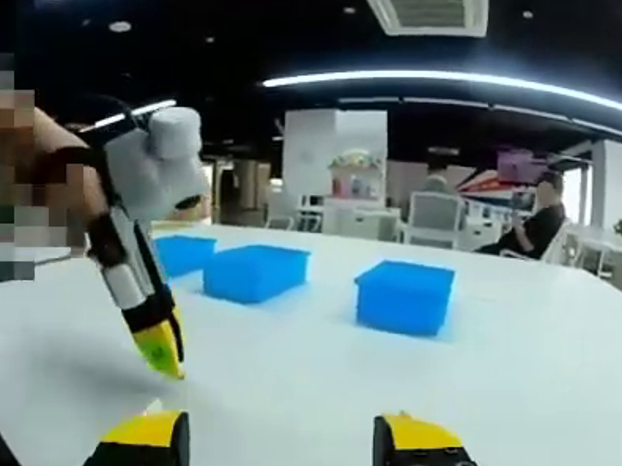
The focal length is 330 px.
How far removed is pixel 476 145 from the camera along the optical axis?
459.6 cm

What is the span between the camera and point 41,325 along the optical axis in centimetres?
30.2

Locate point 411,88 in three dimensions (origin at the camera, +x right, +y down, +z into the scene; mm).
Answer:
(1475, -2088, 4315)

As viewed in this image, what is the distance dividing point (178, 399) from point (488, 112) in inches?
219.90

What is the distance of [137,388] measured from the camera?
0.742ft

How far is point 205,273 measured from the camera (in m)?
0.495

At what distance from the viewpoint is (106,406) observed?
0.191 metres

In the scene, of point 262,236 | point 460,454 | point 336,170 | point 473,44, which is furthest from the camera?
point 336,170

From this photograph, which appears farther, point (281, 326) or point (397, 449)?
point (281, 326)

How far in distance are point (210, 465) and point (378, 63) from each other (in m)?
4.025

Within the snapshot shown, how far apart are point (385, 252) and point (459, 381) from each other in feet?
2.228

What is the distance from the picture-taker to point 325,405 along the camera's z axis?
9.22 inches

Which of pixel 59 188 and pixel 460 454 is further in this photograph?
pixel 59 188

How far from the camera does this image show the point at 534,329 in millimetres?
389

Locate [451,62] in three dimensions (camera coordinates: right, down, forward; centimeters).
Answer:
(159.0, -192.4, 311.5)

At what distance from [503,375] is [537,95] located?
196.16 inches

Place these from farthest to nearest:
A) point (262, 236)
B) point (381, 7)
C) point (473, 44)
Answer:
point (473, 44) > point (381, 7) > point (262, 236)

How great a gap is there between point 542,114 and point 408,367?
569.0 centimetres

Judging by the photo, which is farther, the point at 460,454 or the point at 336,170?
the point at 336,170

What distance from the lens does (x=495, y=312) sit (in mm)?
465

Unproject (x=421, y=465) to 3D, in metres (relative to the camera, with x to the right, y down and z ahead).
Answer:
(0.031, 0.060, 0.068)

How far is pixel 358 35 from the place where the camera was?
9.446 ft

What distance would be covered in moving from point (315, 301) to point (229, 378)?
24.1cm
